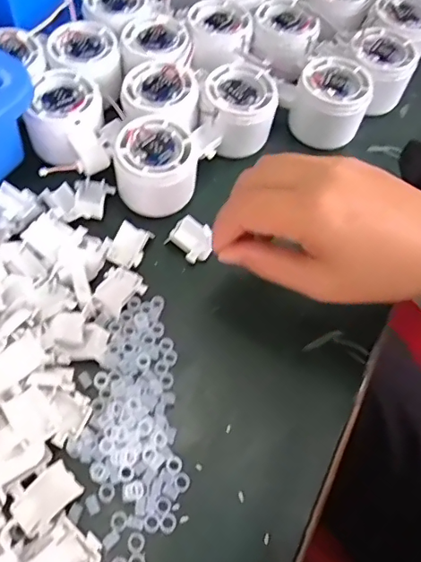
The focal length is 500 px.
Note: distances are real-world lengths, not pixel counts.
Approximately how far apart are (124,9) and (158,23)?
33 millimetres

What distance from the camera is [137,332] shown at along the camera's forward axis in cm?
32.8

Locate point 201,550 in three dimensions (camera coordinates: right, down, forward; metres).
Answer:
(-0.005, 0.142, 0.279)

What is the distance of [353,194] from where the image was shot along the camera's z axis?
0.25m

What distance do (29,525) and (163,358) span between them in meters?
0.12

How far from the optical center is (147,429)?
0.29 metres

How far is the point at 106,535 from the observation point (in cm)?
27.5

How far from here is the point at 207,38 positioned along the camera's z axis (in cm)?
40.6

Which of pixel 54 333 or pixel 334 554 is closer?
pixel 54 333

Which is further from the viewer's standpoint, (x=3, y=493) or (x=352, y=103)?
(x=352, y=103)

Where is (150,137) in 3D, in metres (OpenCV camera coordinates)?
(-0.043, -0.103, 0.351)

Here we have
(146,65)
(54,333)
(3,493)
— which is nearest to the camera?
(3,493)

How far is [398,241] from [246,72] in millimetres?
206

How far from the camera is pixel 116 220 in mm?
373

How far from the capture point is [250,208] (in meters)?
0.27

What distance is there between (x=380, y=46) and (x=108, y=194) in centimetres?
26.1

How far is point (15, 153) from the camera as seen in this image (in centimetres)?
37.0

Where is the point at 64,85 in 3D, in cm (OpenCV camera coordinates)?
(-11.0, -14.8, 36.4)

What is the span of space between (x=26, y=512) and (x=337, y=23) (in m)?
0.45

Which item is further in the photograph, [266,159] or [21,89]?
[21,89]

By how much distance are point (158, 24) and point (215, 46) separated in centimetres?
5.4

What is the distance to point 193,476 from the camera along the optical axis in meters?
0.29

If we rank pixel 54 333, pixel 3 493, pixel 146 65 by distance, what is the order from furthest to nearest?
pixel 146 65, pixel 54 333, pixel 3 493
